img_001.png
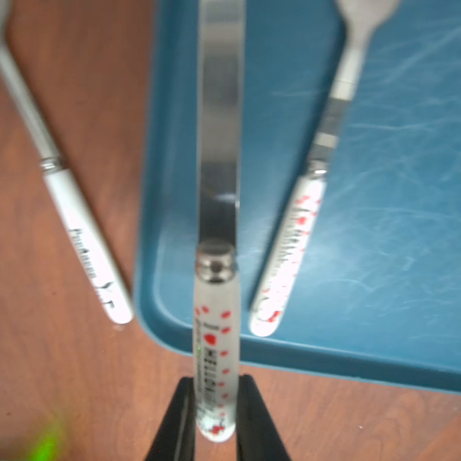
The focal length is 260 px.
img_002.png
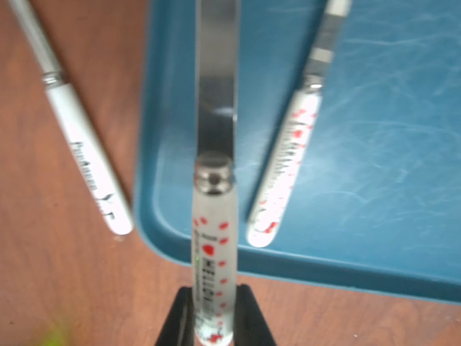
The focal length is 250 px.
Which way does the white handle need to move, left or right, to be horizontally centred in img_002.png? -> right
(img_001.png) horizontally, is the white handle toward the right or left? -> left
